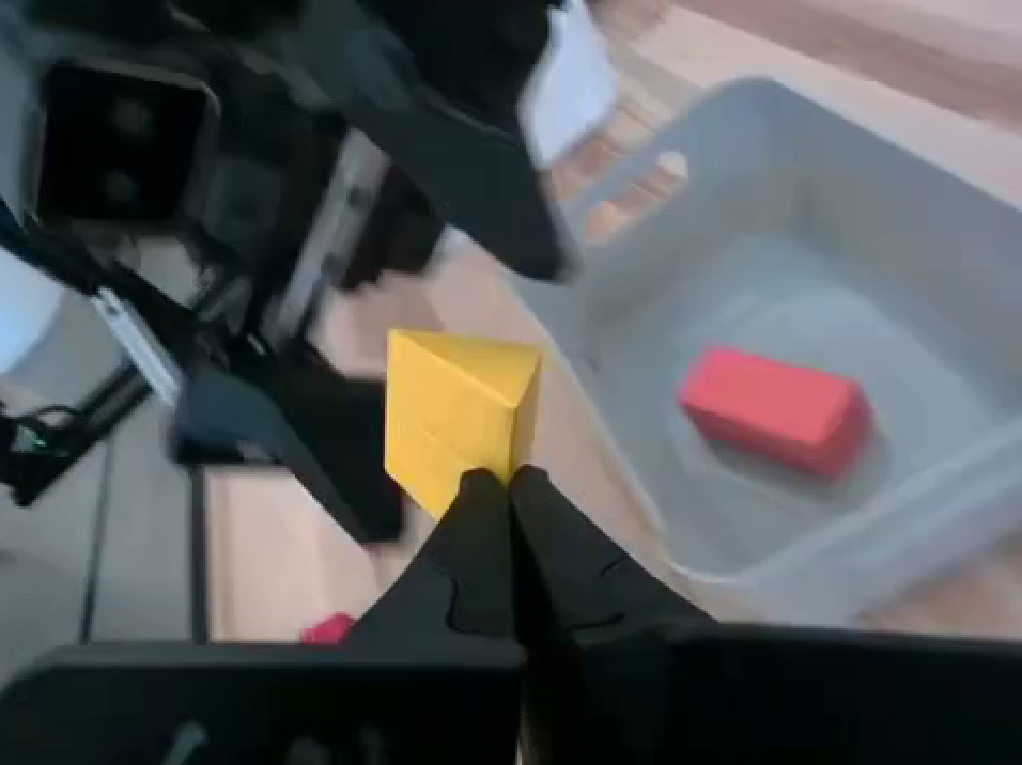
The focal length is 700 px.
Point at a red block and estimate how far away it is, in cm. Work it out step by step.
Location: (775, 407)
Opposite edges: (761, 453), (790, 364)
Span in the image = √((790 - 761)² + (453 - 364)²) = 94 px
Actual span ≈ 3.6 cm
Depth = focal length · actual span / span in the image = 700 · 3.6 / 94 = 26.8 cm
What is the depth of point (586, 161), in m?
0.461
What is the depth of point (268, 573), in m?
0.440
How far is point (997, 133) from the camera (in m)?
0.294
